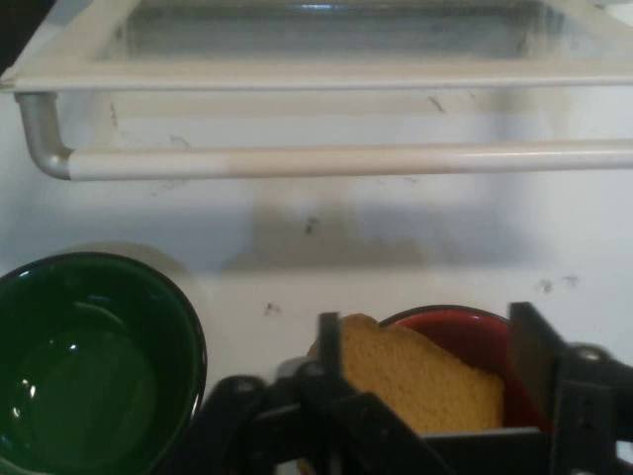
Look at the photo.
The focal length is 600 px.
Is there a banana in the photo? No, there is no banana in the photo.
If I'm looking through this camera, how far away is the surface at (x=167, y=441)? 35.5 centimetres
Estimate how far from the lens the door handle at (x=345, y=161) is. 34.2 centimetres
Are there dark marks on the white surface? Yes, the white surface has several small dark marks on it.
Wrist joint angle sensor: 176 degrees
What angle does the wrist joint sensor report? 176 degrees
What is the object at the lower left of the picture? It is a green bowl with a dark rim.
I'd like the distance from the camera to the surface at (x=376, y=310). 42.4 centimetres
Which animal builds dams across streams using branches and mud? The beaver builds dams across streams using branches and mud.
